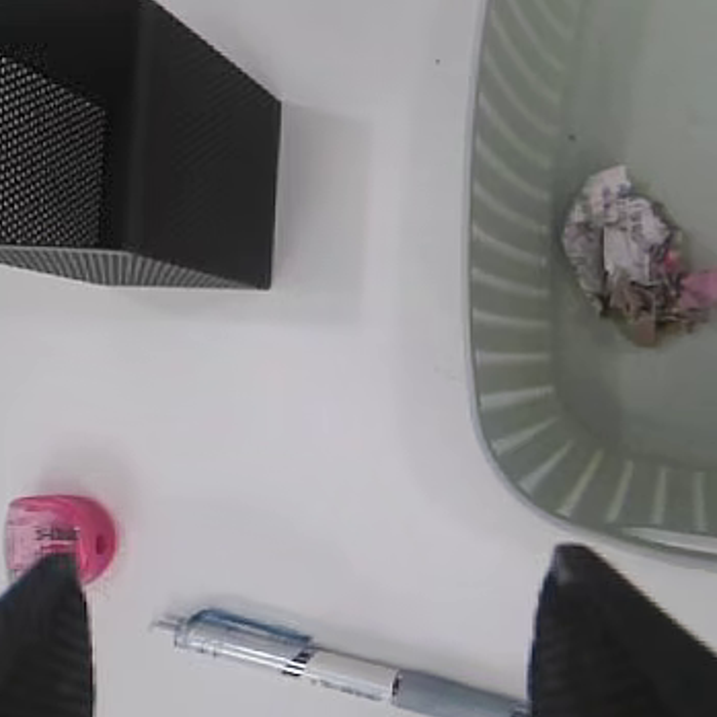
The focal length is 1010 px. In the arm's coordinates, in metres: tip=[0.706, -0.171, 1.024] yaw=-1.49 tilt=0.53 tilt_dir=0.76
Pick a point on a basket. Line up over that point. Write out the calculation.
Basket: pixel (516, 407)
Spot straight below the gripper: (487, 453)
Offset right in the image ≈ 0.003 m
Offset up in the image ≈ 0.009 m
Image right, in the arm's axes = (cos(yaw), sin(yaw)) = (cos(-1.49), sin(-1.49)) = (0.081, -0.997)
Image up, in the arm's axes = (-sin(yaw), cos(yaw)) = (0.997, 0.081)
Move = offset right · image right + offset up · image up = 0.003 · (0.081, -0.997) + 0.009 · (0.997, 0.081) = (0.009, -0.002) m
Goal = tip + move = (0.706, -0.171) + (0.009, -0.002) = (0.715, -0.173) m
Length of the move = √(0.009² + (-0.002)²) = 0.009 m
Lined up to begin with (within 0.02 m)? 0.009 < 0.02, so yes
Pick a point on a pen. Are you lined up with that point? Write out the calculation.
Pen: pixel (352, 674)
Spot straight below the gripper: (487, 453)
Offset right in the image ≈ -0.060 m
Offset up in the image ≈ -0.088 m
Image right, in the arm's axes = (cos(yaw), sin(yaw)) = (cos(-1.49), sin(-1.49)) = (0.081, -0.997)
Image up, in the arm's axes = (-sin(yaw), cos(yaw)) = (0.997, 0.081)
Move = offset right · image right + offset up · image up = -0.060 · (0.081, -0.997) + (-0.088) · (0.997, 0.081) = (-0.093, 0.053) m
Goal = tip + move = (0.706, -0.171) + (-0.093, 0.053) = (0.613, -0.118) m
Length of the move = √((-0.093)² + 0.053²) = 0.107 m
Lined up (within 0.02 m)? 0.107 ≥ 0.02, so no
